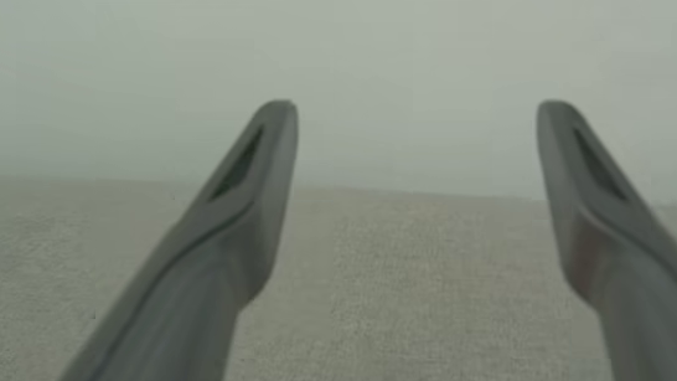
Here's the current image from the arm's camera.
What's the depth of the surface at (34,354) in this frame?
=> About 376 millimetres
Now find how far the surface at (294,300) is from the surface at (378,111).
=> About 315 millimetres
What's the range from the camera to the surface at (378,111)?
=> About 658 millimetres
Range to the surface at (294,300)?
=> About 391 millimetres
